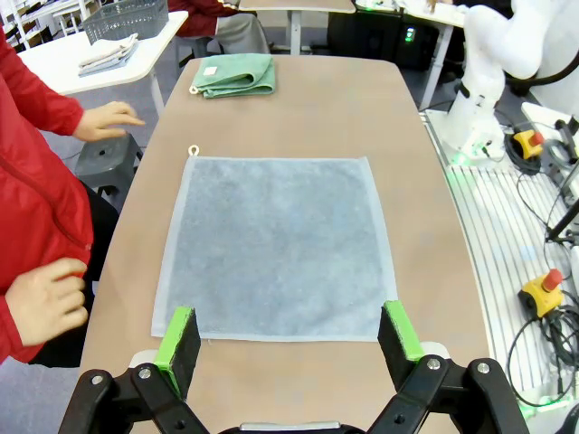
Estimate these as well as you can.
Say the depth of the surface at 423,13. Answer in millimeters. 1461 mm
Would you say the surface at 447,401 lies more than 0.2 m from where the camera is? Nope
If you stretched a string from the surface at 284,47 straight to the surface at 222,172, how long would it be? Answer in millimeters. 2193 mm
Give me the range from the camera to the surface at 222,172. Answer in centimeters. 58.7 cm
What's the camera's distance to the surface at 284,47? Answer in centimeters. 234.8 cm
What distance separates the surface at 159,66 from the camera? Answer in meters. 2.502 m
